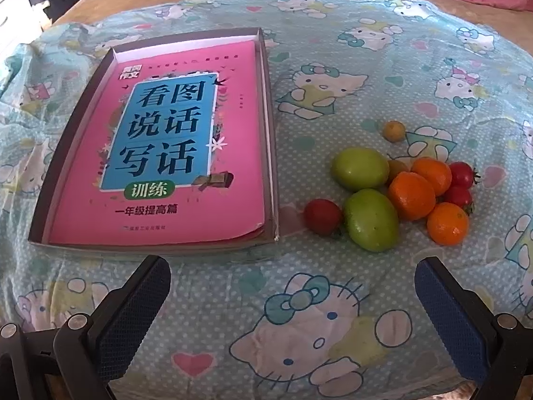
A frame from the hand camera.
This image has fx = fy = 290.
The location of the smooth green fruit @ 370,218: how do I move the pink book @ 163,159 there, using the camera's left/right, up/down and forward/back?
Right by 18.5 centimetres, down by 4.9 centimetres and back by 4.3 centimetres
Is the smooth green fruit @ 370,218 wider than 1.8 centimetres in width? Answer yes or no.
Yes
